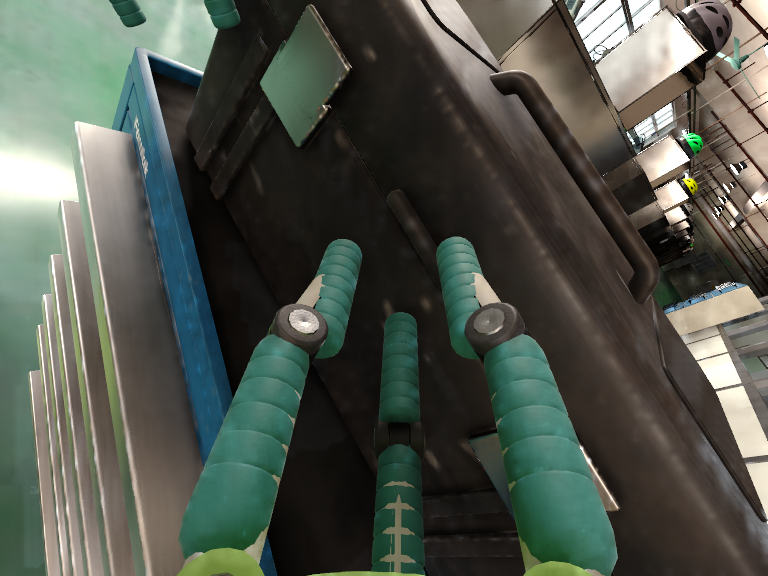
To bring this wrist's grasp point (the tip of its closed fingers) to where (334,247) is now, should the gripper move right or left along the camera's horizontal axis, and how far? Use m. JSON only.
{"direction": "left", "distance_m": 0.023}

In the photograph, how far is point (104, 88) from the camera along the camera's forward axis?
134.4 centimetres

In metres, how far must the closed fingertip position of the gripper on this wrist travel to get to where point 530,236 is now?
0.062

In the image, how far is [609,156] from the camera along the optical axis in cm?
206.4

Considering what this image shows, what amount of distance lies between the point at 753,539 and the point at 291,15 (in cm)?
30.5

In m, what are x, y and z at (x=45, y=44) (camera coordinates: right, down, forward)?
(-1.217, -0.875, 1.265)

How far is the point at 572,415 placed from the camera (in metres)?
0.151

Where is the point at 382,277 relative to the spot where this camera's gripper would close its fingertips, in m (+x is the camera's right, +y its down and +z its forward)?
(-0.006, -0.009, 0.060)

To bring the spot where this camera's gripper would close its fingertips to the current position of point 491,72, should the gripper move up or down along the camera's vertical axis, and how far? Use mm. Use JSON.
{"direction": "up", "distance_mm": 152}

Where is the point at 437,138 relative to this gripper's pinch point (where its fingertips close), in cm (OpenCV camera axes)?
(1.8, -6.9, 2.5)

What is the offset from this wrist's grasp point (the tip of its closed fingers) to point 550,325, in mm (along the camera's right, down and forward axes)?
(64, 12, 17)

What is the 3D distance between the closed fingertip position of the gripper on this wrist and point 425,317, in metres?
0.054

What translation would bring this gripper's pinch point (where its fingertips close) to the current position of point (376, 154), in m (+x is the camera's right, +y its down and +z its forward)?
(-0.009, -0.069, 0.043)

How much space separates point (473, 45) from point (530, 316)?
18.5 centimetres

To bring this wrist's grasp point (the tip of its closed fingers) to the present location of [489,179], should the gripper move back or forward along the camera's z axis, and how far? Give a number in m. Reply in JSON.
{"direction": "forward", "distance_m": 0.018}

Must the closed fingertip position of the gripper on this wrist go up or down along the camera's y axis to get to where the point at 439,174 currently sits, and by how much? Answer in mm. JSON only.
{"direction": "up", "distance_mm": 54}

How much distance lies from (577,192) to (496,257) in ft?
0.499

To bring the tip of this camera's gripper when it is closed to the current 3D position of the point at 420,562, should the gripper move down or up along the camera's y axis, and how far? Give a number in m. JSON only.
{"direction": "down", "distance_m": 0.067}

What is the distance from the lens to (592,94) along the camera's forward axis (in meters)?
1.407

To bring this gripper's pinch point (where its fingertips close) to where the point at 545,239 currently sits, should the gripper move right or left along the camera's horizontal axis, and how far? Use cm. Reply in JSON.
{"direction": "right", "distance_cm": 6.0}
